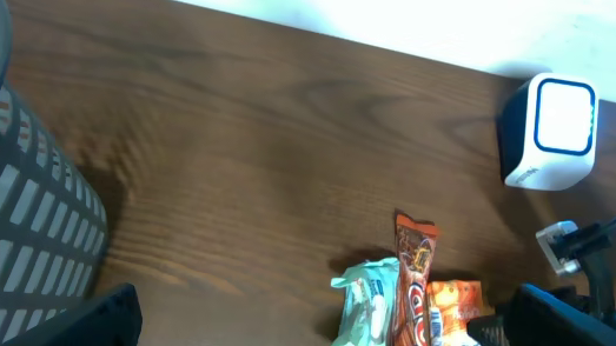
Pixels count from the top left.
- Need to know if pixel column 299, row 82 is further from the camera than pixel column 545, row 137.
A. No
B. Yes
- B
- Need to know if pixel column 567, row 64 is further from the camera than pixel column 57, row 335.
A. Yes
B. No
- A
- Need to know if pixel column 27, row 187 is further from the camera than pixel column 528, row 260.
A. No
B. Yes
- A
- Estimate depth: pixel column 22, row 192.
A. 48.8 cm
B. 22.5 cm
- B
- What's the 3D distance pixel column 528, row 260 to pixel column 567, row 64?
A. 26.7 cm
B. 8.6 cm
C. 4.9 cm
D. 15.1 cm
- A
